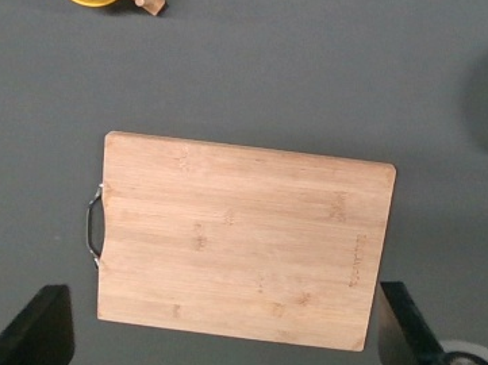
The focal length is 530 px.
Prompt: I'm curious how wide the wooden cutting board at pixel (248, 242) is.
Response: 12.7 in wide.

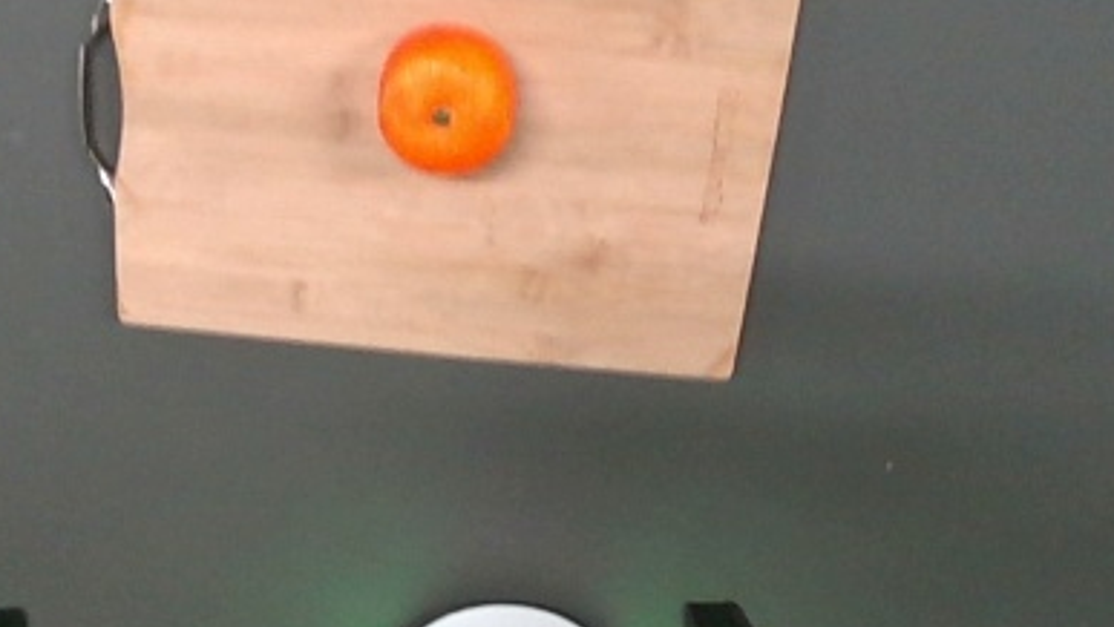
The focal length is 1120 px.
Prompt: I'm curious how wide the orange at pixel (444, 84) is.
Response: 2.3 in wide.

